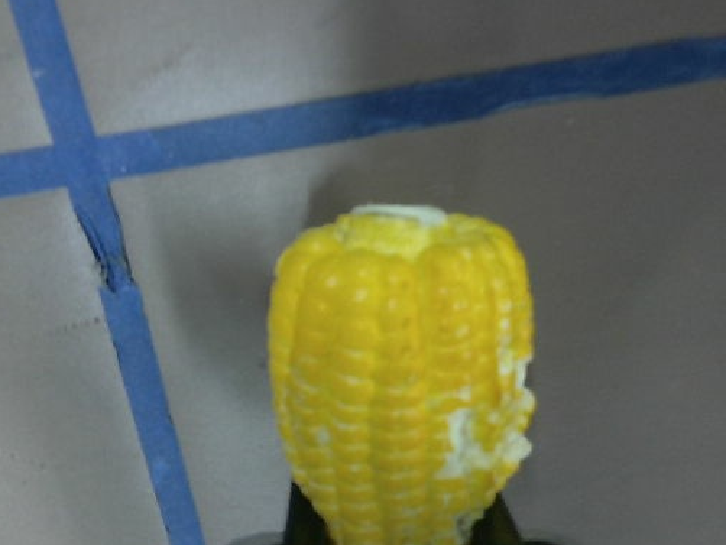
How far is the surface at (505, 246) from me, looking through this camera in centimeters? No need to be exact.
13 cm.
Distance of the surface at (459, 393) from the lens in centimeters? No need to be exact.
12 cm.
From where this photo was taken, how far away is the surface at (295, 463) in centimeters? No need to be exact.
13 cm.
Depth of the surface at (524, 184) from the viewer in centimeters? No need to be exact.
16 cm.
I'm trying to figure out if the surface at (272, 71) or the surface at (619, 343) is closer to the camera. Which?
The surface at (272, 71).
